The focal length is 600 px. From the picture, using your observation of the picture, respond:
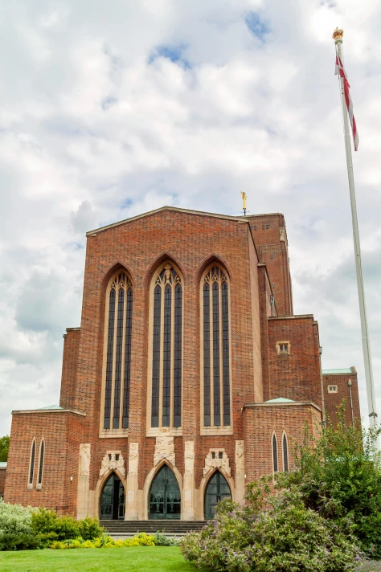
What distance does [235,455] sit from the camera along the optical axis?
27.1m

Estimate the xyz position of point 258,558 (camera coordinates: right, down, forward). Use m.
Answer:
(1.41, 5.67, 12.40)

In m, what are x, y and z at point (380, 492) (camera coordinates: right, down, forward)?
(4.62, 5.01, 14.53)

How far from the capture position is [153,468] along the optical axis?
27836 millimetres

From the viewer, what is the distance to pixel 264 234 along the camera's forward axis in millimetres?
55613

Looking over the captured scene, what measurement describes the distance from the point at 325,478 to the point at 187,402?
45.3ft

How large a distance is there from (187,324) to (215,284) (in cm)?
264

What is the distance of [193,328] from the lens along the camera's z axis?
29.4 m

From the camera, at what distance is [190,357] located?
94.8ft

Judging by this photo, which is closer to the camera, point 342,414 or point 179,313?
point 342,414

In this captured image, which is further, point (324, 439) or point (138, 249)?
point (138, 249)

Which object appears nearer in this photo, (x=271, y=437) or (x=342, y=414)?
(x=342, y=414)

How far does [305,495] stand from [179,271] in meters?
17.6

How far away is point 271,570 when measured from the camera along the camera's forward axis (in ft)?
39.9

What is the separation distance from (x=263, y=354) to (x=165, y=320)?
579cm

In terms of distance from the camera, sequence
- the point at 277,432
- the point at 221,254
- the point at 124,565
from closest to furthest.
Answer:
1. the point at 124,565
2. the point at 277,432
3. the point at 221,254

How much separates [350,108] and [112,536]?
19.6 metres

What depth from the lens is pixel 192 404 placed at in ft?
92.2

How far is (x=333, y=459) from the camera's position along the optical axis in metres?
15.2

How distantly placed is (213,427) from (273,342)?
6.61 meters

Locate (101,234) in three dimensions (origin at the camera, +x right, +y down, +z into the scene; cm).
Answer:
(-480, -280, 3239)

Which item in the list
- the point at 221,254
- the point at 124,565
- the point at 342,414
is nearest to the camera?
the point at 124,565

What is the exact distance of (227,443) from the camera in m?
27.6
